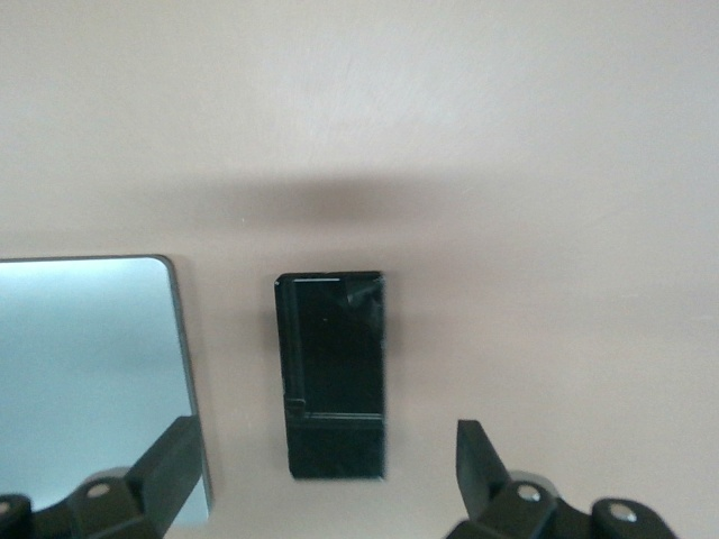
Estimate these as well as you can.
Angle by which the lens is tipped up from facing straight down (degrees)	15
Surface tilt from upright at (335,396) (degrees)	88
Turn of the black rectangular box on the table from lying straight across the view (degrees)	89
